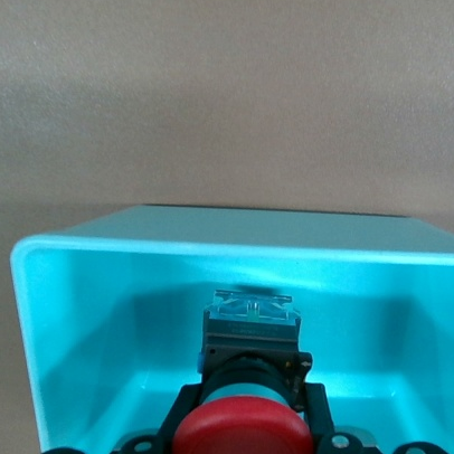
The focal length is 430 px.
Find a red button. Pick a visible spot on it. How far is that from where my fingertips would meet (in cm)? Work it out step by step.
Where the fingertips would meet: pixel (253, 409), depth ≈ 16.4 cm
Red button: pixel (244, 450), depth ≈ 11.0 cm
Ahead = object depth − fingertip depth = 11.0 − 16.4 = -5.4 cm
Right of the fingertips ≈ 0.1 cm
Down from the fingertips ≈ -1.0 cm
Straight-line distance = √(ahead² + right² + down²) = √((-5.4)² + 0.1² + (-1.0)²) = 5.5 cm
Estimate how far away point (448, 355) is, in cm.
16.1
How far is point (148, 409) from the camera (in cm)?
19.8
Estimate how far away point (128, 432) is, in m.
0.185
